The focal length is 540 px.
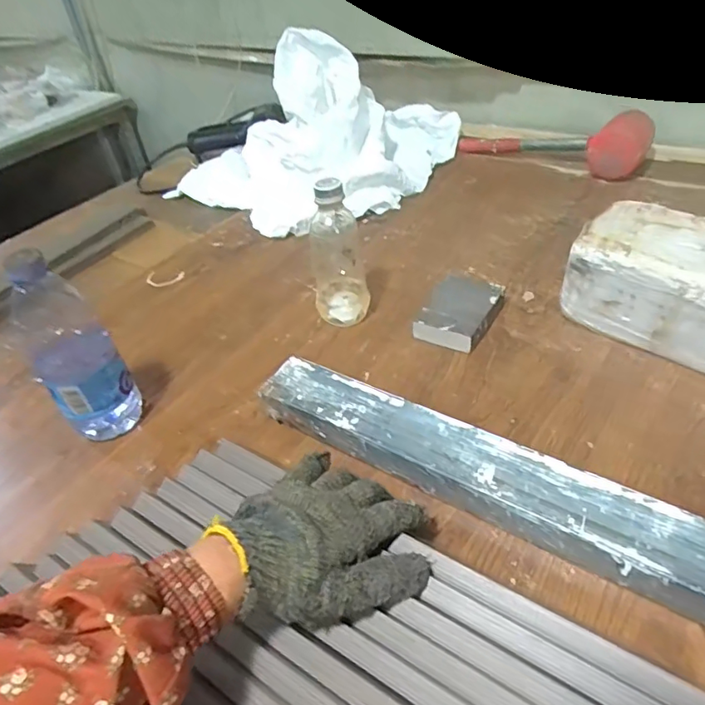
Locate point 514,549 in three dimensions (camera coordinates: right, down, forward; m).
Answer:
(0.123, 0.150, 0.413)

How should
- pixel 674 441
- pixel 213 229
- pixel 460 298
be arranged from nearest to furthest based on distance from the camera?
pixel 674 441
pixel 460 298
pixel 213 229

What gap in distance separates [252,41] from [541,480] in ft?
4.131

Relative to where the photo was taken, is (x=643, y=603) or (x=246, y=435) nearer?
(x=643, y=603)

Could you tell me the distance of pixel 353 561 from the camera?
1.098 ft

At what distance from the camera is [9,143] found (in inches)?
56.62

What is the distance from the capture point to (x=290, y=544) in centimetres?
31.9

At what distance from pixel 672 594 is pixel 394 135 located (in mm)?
874

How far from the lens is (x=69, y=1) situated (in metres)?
1.607

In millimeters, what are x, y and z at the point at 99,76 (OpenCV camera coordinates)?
(-805, -876, 1726)

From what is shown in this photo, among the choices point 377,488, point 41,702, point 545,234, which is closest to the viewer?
point 41,702

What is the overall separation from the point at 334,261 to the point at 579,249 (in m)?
0.265

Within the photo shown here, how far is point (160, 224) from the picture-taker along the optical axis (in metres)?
0.915

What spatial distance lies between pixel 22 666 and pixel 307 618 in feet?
0.459

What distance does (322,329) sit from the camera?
65.0 centimetres

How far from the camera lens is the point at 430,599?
34.7 cm

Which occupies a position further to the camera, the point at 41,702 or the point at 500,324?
the point at 500,324

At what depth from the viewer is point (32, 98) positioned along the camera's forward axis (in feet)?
5.212

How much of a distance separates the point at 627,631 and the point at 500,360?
0.277 meters

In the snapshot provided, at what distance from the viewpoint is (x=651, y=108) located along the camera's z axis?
3.170 feet

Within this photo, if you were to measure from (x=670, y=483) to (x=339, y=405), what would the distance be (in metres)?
0.281

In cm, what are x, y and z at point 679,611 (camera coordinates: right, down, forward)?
(21.5, 17.0, 35.6)

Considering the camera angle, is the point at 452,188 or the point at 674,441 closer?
the point at 674,441
